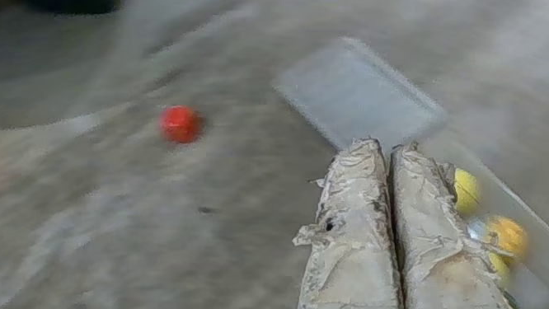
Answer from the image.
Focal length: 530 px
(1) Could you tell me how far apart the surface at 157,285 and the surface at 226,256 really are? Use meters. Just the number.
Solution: 0.112
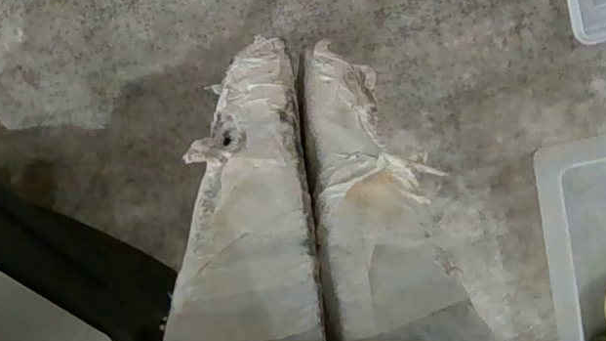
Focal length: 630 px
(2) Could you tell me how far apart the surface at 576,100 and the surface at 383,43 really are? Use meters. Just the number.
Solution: 0.180
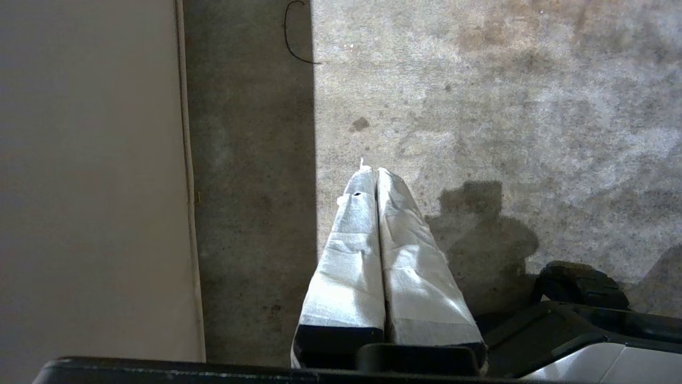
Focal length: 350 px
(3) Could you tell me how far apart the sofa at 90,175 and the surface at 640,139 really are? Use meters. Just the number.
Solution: 0.678
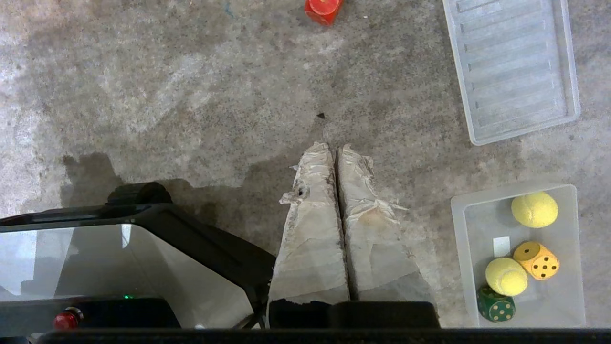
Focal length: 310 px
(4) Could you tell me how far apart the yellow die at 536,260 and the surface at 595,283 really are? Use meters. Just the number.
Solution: 0.171
